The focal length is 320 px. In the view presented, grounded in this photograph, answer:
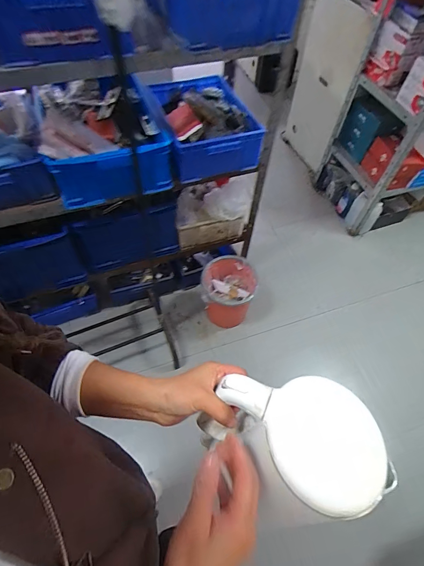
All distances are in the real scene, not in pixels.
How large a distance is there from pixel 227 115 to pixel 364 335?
3.751ft

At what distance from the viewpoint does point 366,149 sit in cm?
171.8

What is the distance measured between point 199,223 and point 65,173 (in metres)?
0.530

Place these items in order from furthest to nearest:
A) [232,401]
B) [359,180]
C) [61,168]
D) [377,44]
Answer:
[359,180], [377,44], [61,168], [232,401]

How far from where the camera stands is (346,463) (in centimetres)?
31.4

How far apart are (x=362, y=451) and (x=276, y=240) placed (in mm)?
1550

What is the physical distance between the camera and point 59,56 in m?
0.756

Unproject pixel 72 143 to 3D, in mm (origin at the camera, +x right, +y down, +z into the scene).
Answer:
(-388, -388, 898)

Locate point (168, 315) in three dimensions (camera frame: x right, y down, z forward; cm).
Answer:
(-20.3, 15.1, 149.7)

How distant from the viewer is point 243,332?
4.873 ft

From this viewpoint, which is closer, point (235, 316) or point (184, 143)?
point (184, 143)

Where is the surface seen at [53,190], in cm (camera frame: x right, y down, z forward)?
(-46.9, -27.3, 95.7)

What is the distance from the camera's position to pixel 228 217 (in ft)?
4.171

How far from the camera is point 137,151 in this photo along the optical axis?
34.77 inches

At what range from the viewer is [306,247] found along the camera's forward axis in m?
1.808

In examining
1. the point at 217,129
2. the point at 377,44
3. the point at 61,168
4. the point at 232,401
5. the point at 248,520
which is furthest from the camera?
the point at 377,44

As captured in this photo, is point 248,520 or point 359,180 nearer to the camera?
point 248,520

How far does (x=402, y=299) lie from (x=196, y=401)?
165.2 cm

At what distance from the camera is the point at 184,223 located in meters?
1.259

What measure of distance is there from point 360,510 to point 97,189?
37.21 inches

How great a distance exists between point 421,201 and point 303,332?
3.805ft

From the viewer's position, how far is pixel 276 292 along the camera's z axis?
5.502 feet

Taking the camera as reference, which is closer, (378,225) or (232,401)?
(232,401)
